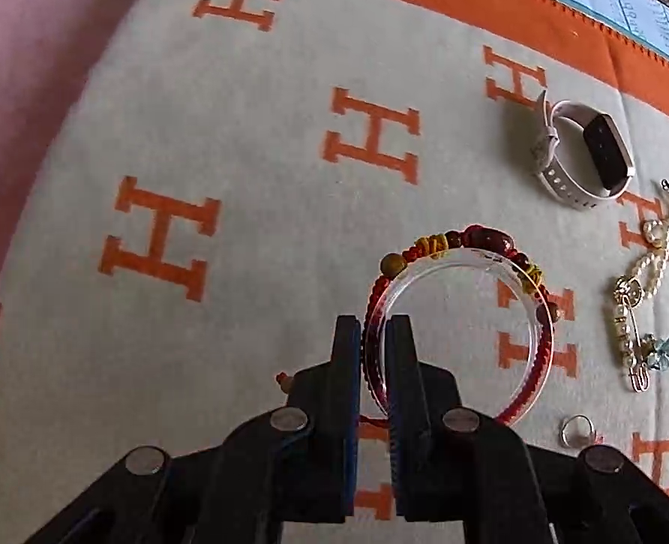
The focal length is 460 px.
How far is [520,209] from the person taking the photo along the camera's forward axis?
8.60 inches

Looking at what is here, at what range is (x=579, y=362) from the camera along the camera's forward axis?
20.0 centimetres

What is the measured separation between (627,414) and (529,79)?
0.674ft

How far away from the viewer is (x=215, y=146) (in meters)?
0.198

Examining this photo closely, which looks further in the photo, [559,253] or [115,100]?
[559,253]

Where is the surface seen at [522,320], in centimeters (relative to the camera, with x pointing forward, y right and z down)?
(20.1, 8.6, 2.4)

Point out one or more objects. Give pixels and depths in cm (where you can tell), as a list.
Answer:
- red beaded bracelet (468, 307)
- blanket (232, 157): 19.8 cm

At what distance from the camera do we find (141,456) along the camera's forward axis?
7.3cm

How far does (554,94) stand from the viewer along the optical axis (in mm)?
251

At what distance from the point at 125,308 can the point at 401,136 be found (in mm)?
150

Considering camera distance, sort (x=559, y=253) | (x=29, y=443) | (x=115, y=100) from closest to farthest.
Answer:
(x=29, y=443), (x=115, y=100), (x=559, y=253)

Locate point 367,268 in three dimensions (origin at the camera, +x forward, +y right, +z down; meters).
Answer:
(0.195, 0.014, -0.002)

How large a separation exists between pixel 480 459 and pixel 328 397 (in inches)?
1.29

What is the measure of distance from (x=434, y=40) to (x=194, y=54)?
0.456 ft

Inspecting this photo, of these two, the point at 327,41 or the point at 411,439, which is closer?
the point at 411,439

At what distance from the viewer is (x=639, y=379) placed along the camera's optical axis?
0.201 meters

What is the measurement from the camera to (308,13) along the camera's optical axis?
0.761ft

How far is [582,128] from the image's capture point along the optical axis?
0.246 meters
